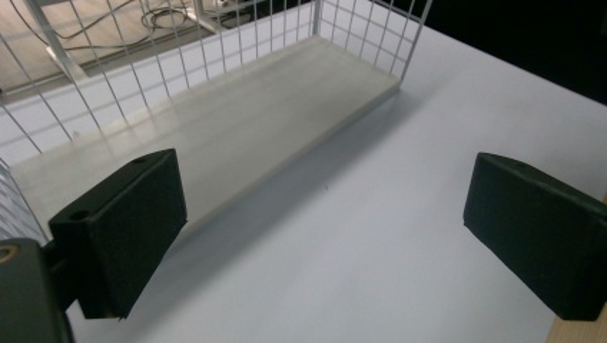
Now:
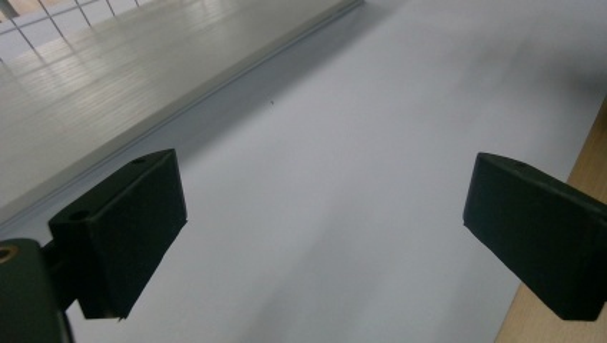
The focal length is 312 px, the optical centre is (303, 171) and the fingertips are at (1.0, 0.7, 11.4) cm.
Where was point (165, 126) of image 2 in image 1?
[240, 206]
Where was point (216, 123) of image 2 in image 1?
[282, 203]
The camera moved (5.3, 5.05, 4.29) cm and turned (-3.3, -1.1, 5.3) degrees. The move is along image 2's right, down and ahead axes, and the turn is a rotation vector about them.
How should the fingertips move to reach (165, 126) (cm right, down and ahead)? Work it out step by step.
Same point in image 1: (240, 206)
Lens distortion: small
Without the rotation = (240, 206) rotated by (3.3, 1.1, -5.3) degrees = (249, 193)
Disparity in x = 249 - 165 = 84 px
Pixels from centre = 249 - 303 = -54 px
Depth = (focal length * move right - pixels from centre * move ahead) / disparity = (312 * 5.3 - (-54) * 4.29) / 84 = (1653.6 - (-231.66)) / 84 = 1885.26 / 84 = 22.4 cm
Right of the camera = (x - centre x) * depth / focal length = (165 - 303) * 22.4 / 312 = -9.9 cm
Down from the camera = (y - centre y) * depth / focal length = (126 - 171) * 22.4 / 312 = -3.2 cm
From the fingertips = (right, down, depth) - fingertips = (-9.9, -3.2, 22.4) - (1.0, 0.7, 11.4) = (-10.9, -3.9, 11.0) cm
Would the fingertips close on that exact spot? no
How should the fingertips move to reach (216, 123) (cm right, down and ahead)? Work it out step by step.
Same point in image 1: (282, 203)
Lens distortion: small
Without the rotation = (282, 203) rotated by (3.3, 1.1, -5.3) degrees = (290, 186)
Disparity in x = 290 - 216 = 74 px
Pixels from centre = 290 - 303 = -13 px
Depth = (focal length * move right - pixels from centre * move ahead) / disparity = (312 * 5.3 - (-13) * 4.29) / 74 = (1653.6 - (-55.77)) / 74 = 1709.37 / 74 = 23.1 cm
Right of the camera = (x - centre x) * depth / focal length = (216 - 303) * 23.1 / 312 = -6.4 cm
Down from the camera = (y - centre y) * depth / focal length = (123 - 171) * 23.1 / 312 = -3.6 cm
From the fingertips = (right, down, depth) - fingertips = (-6.4, -3.6, 23.1) - (1.0, 0.7, 11.4) = (-7.4, -4.3, 11.7) cm
Would the fingertips close on that exact spot? no
